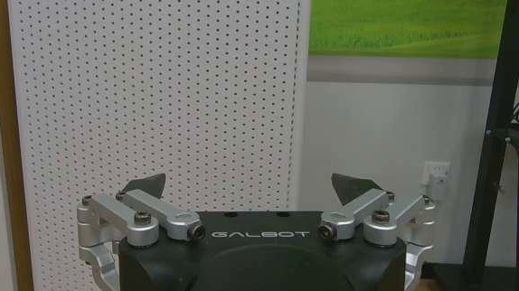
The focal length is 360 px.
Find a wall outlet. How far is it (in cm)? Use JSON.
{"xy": [438, 168], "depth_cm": 116.8}
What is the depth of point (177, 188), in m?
0.685
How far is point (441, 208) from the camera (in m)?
1.185
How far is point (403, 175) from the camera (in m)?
1.191
